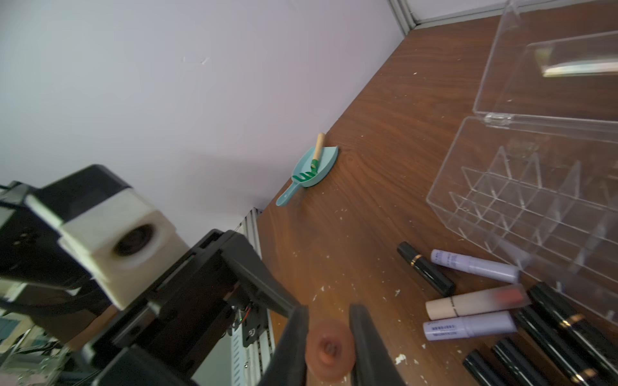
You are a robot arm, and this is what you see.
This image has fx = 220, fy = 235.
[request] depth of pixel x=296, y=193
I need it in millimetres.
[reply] 616 mm
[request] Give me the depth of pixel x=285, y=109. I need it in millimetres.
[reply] 634 mm
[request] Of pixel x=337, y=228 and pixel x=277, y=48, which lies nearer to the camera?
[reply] pixel x=337, y=228
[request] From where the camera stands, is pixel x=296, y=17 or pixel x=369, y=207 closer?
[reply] pixel x=369, y=207
